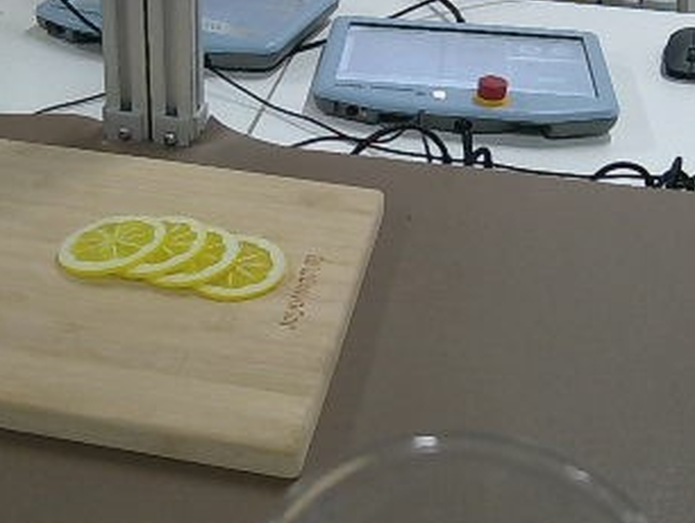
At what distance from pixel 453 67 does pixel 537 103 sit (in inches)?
4.47

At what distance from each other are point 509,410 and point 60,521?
213mm

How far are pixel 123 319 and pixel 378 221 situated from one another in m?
0.175

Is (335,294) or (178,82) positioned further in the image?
(178,82)

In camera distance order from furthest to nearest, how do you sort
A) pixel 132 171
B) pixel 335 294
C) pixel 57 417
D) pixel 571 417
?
pixel 132 171 > pixel 335 294 > pixel 571 417 > pixel 57 417

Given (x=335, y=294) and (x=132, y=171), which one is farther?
(x=132, y=171)

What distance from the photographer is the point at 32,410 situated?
485mm

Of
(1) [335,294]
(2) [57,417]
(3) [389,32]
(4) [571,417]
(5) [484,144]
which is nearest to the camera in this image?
(2) [57,417]

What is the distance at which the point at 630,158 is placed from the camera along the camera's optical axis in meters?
0.978

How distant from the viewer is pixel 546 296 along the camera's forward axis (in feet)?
1.983

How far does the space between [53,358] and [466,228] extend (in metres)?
0.271

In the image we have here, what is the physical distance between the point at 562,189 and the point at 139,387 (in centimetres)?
34.0

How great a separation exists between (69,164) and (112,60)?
0.078 m

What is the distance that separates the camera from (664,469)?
492 millimetres

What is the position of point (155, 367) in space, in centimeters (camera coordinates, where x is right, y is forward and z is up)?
(-9.1, 51.0, -5.0)

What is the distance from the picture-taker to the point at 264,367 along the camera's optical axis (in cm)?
51.3

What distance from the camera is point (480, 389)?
1.749ft

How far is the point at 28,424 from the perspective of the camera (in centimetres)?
48.9

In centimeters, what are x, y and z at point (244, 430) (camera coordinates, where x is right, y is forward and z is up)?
(-4.6, 47.6, -7.4)

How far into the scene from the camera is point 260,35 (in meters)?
1.122

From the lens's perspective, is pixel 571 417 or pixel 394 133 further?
pixel 394 133

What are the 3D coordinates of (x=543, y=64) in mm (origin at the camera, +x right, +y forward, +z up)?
(206, 1086, 206)

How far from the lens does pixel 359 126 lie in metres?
1.001
